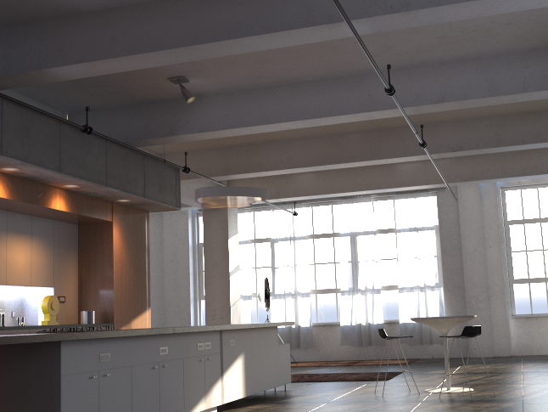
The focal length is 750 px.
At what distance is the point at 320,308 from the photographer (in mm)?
17893

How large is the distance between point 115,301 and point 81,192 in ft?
5.42

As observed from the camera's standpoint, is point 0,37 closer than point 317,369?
Yes

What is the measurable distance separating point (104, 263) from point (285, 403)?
327cm

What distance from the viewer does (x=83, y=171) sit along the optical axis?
894cm

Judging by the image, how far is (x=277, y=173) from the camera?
42.2 ft

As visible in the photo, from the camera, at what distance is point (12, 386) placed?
552 centimetres

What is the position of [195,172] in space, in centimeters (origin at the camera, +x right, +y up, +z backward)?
(-136, 59, -1306)

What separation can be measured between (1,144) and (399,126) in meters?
6.56

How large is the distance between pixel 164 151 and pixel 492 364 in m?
7.29

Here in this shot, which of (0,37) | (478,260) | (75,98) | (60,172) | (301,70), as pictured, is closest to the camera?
(0,37)

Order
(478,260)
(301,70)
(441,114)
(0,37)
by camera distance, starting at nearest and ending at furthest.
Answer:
(0,37) < (301,70) < (441,114) < (478,260)

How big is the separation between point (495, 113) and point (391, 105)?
3010 mm

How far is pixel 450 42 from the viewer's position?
8352 millimetres

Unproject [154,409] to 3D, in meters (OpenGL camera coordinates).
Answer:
(-1.06, -1.82, -6.71)

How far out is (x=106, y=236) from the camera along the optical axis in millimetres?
10448

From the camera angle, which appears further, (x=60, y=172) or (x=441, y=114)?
(x=441, y=114)

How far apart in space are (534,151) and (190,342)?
901cm

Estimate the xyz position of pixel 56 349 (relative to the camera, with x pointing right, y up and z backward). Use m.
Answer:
(-1.57, -1.04, -5.45)

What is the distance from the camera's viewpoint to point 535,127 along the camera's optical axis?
11368mm

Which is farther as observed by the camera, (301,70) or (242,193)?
(242,193)

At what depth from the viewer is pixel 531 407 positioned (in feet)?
25.1

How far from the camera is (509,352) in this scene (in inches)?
643
